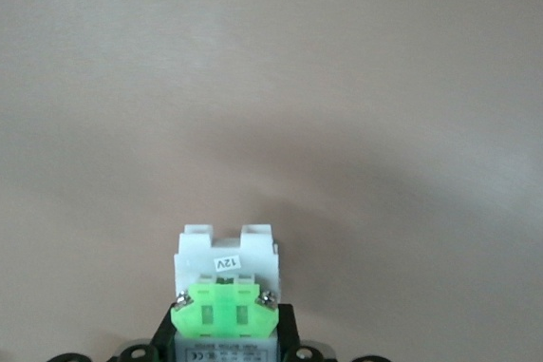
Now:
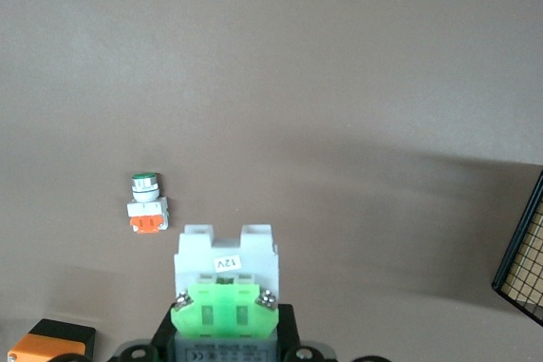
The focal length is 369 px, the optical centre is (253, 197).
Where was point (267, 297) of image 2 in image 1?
moved
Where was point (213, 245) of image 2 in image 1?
moved
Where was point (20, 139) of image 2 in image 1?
[87, 157]
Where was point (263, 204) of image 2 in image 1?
[409, 306]
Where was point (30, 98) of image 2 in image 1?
[115, 102]
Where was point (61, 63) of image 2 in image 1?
[172, 60]
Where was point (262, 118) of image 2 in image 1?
[443, 192]
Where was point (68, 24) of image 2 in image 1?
[197, 5]
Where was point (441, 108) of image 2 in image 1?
out of view
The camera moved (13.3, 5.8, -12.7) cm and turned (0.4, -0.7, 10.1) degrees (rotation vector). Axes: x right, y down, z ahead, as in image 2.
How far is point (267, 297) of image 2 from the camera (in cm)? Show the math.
Match in image 1: it moved, so can't triangulate
Depth: about 13.3 cm
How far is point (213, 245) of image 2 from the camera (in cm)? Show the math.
Match in image 1: it moved, so can't triangulate
Depth: about 13.9 cm
